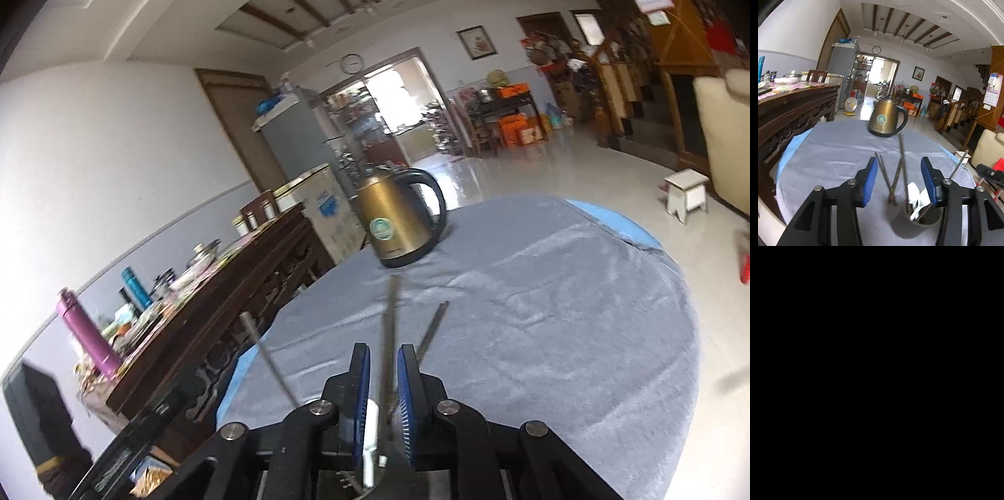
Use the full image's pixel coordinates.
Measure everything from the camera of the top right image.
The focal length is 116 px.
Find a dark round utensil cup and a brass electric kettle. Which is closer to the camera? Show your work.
Dark round utensil cup: pixel (924, 218), depth: about 18.8 cm
Brass electric kettle: pixel (886, 118), depth: about 61.6 cm
Depths: 18.8 < 61.6
Answer: dark round utensil cup
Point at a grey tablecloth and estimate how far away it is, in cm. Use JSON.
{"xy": [832, 151], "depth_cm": 39.0}
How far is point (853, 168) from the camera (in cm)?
35.7
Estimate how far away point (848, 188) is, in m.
0.068
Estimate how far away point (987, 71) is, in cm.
339.6
